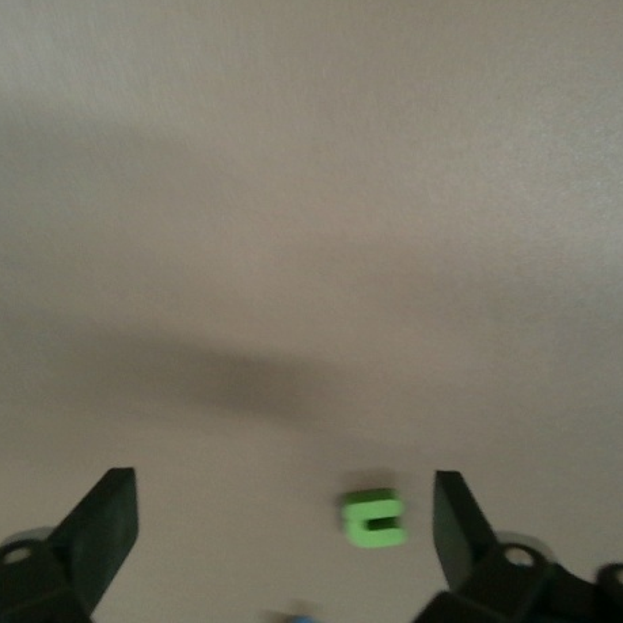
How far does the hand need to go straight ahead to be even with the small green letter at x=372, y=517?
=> 5.6 cm more.
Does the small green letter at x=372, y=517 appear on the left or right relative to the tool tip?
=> Right!
